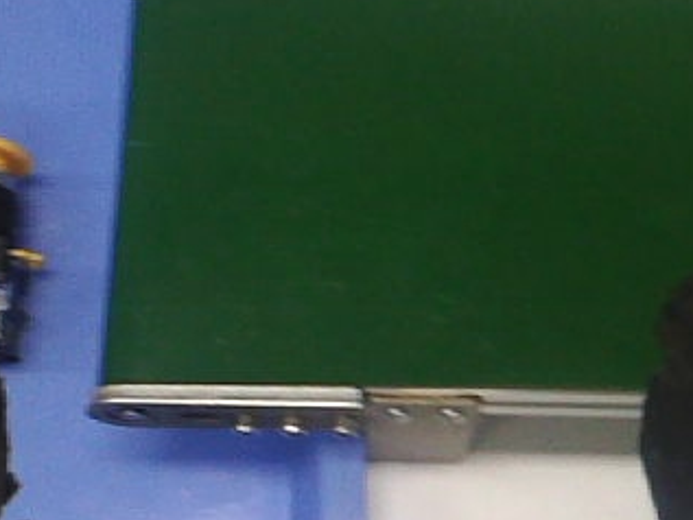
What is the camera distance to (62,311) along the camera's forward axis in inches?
15.36

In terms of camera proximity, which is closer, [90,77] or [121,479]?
[121,479]

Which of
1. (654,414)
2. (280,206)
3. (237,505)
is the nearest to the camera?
(654,414)

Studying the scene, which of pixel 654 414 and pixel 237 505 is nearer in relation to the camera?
pixel 654 414

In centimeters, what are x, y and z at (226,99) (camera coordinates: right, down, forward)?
(-4.0, -5.4, 35.4)

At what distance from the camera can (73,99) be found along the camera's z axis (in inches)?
16.83

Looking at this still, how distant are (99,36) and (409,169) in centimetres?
17.0

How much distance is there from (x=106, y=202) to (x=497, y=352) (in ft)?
0.562

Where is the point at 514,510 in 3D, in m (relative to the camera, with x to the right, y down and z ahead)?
(0.055, 0.082, 0.364)

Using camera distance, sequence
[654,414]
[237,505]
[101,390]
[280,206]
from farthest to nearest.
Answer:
[237,505] → [280,206] → [101,390] → [654,414]

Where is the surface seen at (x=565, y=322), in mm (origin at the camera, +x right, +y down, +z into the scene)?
(64, 18, 321)

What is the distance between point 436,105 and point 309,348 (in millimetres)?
93

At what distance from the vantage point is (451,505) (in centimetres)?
36.5

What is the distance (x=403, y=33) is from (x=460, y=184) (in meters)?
0.061

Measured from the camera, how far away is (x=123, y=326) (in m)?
0.321

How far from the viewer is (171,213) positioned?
0.337 meters

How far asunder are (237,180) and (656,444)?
24.3 cm

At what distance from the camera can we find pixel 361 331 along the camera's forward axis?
320mm

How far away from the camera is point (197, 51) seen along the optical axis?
1.184ft

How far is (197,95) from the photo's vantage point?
354mm

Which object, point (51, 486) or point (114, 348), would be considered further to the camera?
point (51, 486)

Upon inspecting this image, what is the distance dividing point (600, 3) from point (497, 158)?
0.072 m

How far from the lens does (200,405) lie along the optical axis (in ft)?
1.023
